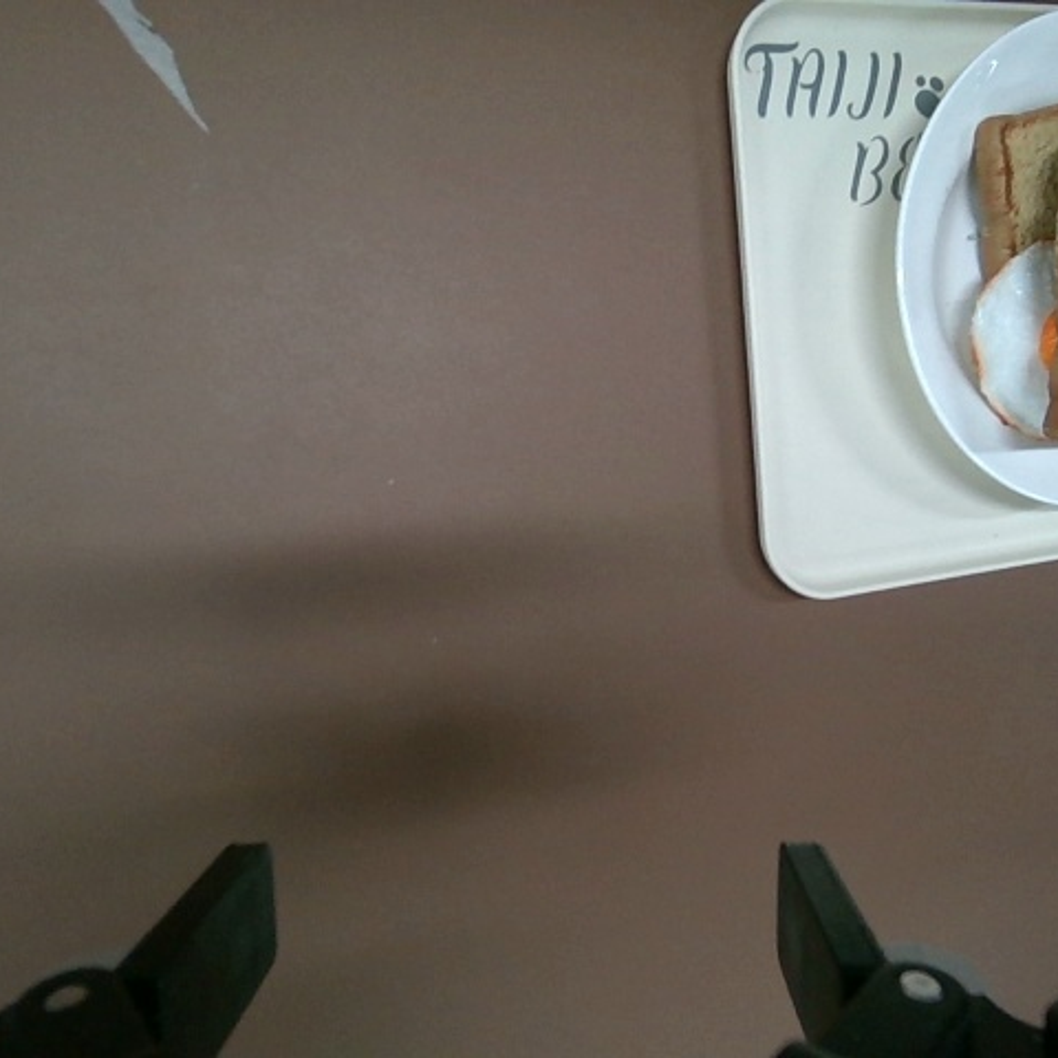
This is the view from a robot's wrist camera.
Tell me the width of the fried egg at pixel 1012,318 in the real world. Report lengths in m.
Approximately 0.036 m.

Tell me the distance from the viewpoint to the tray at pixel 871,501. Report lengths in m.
Approximately 0.409 m.

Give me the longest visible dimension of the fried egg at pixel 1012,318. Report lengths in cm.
Approximately 7.6 cm.

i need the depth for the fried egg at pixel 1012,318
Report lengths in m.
Approximately 0.387 m.

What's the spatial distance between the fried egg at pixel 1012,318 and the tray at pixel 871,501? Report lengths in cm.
Approximately 10.3 cm.

